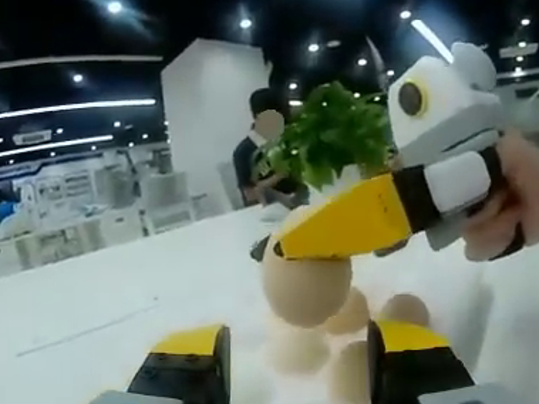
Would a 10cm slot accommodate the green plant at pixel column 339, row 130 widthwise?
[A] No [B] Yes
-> A
